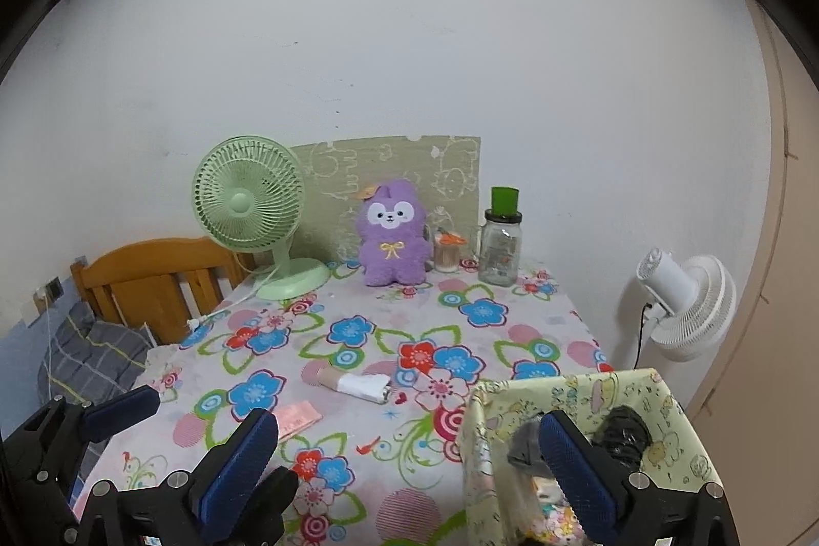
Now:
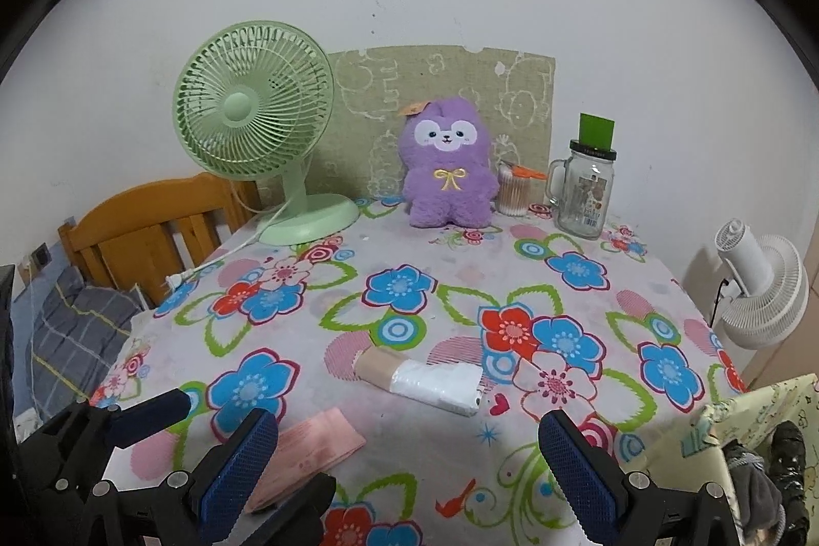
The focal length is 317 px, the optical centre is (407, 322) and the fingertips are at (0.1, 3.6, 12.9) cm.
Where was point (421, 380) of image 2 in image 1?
[353, 384]
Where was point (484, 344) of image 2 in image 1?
[398, 365]
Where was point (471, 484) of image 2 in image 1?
[378, 438]
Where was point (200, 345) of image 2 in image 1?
[219, 367]
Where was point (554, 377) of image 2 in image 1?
[441, 383]
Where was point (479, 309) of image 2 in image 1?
[400, 343]
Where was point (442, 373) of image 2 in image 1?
[365, 380]
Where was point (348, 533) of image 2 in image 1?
[308, 463]
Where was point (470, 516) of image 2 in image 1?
[375, 454]
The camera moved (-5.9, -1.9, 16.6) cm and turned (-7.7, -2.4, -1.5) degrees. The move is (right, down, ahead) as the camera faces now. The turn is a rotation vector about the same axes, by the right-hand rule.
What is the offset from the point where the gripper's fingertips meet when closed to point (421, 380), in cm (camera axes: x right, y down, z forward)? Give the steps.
Same point in image 1: (353, 384)
Lens distortion: small
Corrected for the turn = (353, 384) rotated by (7.7, 2.4, 1.5) degrees = (366, 339)
Disparity in x = 366 − 421 = -55 px
Pixels from centre = 366 − 407 = -41 px
Depth = (focal length × move right − pixels from centre × move ahead) / disparity = (317 × (-5.9) − (-41) × 16.6) / (-55) = (-1870.3 − (-680.6)) / (-55) = -1189.7 / (-55) = 21.6 cm
Right of the camera = (x − centre x) × depth / focal length = (421 − 407) × 21.6 / 317 = 1.0 cm
Down from the camera = (y − centre y) × depth / focal length = (380 − 322) × 21.6 / 317 = 4.0 cm
From the fingertips = (right, down, depth) − fingertips = (1.0, 4.0, 21.6) − (0.1, 3.6, 12.9) = (0.9, 0.4, 8.7) cm
Between the fingers? no
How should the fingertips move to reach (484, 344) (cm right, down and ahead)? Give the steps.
Same point in image 1: (398, 365)
Lens distortion: small
Corrected for the turn = (398, 365) rotated by (7.7, 2.4, 1.5) degrees = (411, 322)
Disparity in x = 411 − 484 = -73 px
Pixels from centre = 411 − 407 = 4 px
Depth = (focal length × move right − pixels from centre × move ahead) / disparity = (317 × (-5.9) − 4 × 16.6) / (-73) = (-1870.3 − 66.4) / (-73) = -1936.7 / (-73) = 26.5 cm
Right of the camera = (x − centre x) × depth / focal length = (484 − 407) × 26.5 / 317 = 6.4 cm
Down from the camera = (y − centre y) × depth / focal length = (344 − 322) × 26.5 / 317 = 1.8 cm
From the fingertips = (right, down, depth) − fingertips = (6.4, 1.8, 26.5) − (0.1, 3.6, 12.9) = (6.3, -1.8, 13.6) cm
Between the fingers? no
